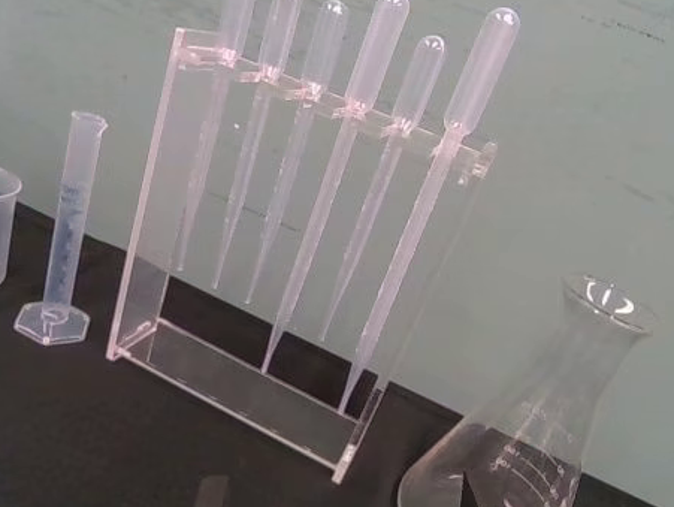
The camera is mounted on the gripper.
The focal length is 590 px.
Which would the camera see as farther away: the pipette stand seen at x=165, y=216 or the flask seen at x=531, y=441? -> the pipette stand
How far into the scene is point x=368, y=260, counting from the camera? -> around 65.0 cm
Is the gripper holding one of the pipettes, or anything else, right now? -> No, the gripper doesn't appear to be holding anything, and the pipettes are all hanging in their rack.
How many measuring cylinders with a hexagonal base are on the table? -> Just one
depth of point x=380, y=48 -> around 26.3 cm
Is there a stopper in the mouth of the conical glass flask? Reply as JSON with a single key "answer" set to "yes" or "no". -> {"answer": "no"}
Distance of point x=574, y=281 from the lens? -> around 26.3 cm
